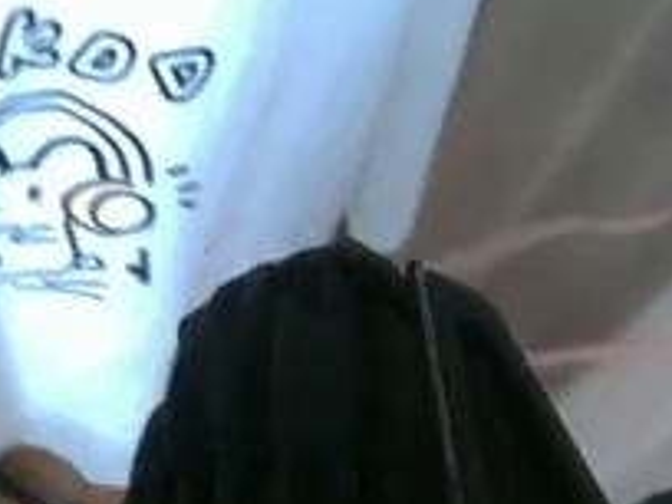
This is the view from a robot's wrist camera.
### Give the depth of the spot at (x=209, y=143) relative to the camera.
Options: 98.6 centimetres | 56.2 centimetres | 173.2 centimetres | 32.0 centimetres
56.2 centimetres

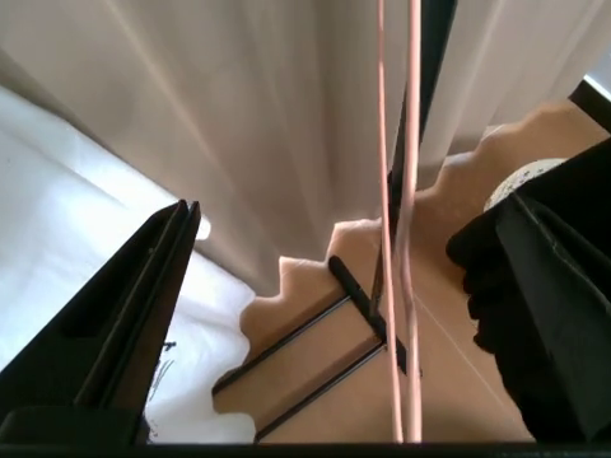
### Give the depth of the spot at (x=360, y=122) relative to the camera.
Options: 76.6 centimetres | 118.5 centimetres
76.6 centimetres

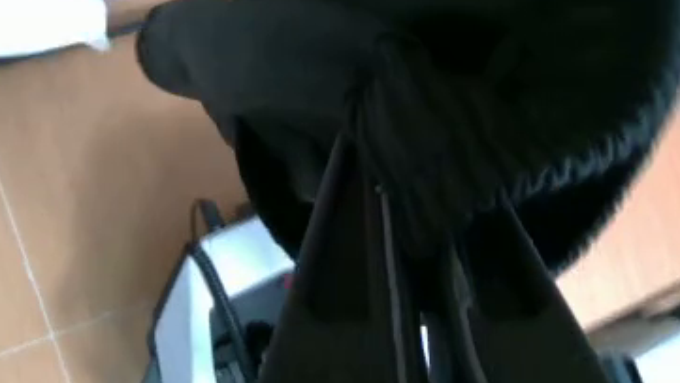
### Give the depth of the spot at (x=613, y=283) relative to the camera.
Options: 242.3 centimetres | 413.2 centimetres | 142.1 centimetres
142.1 centimetres

